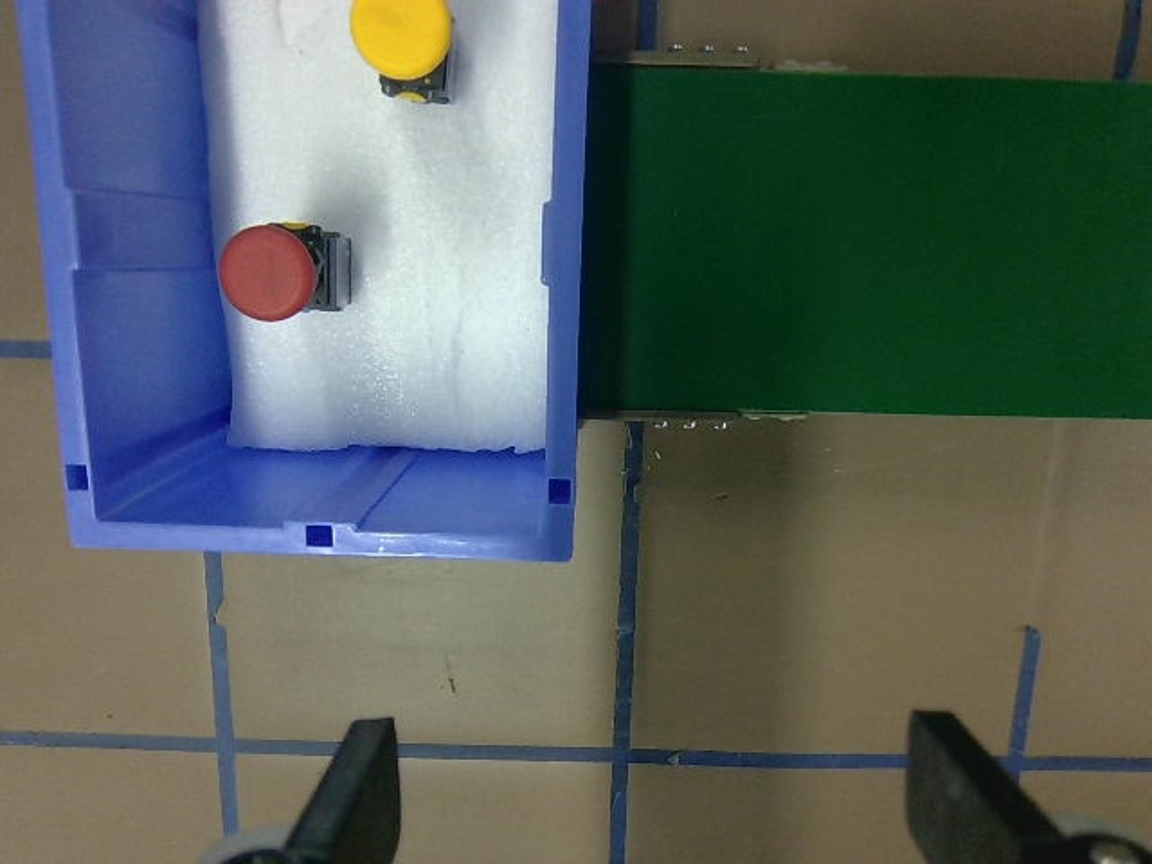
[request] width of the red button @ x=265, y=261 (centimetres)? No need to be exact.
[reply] ~4 centimetres
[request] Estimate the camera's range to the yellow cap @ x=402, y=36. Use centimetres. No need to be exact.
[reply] ~32 centimetres
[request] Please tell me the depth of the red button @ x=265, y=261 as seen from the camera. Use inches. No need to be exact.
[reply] ~13 inches
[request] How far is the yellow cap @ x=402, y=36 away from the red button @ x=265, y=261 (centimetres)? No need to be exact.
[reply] ~10 centimetres
